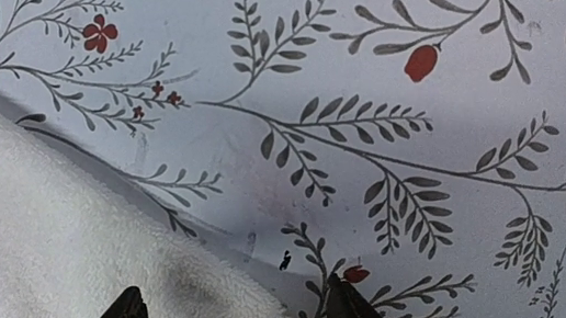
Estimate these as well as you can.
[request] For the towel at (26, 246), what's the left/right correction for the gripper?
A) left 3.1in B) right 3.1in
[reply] A) left 3.1in
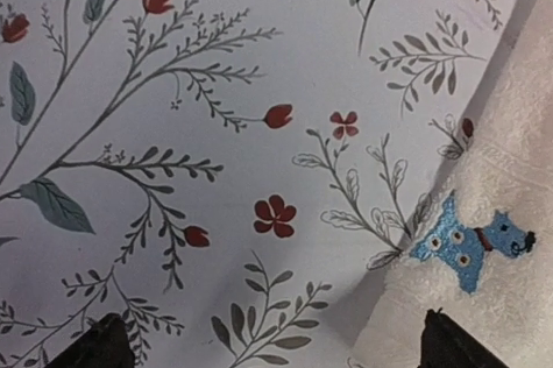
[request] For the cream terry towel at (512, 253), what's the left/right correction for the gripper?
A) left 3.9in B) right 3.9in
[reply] B) right 3.9in
